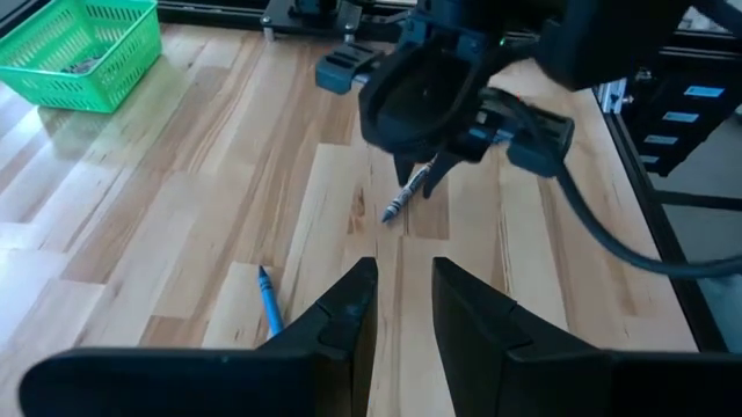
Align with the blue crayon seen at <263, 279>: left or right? left
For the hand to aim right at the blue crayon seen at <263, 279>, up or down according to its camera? down
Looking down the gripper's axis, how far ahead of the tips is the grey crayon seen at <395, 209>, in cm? approx. 22 centimetres
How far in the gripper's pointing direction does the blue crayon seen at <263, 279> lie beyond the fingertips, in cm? approx. 16 centimetres
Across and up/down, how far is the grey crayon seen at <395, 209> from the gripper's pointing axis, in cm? right by 1 centimetre, down by 6 centimetres
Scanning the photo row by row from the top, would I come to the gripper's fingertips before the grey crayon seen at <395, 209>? no
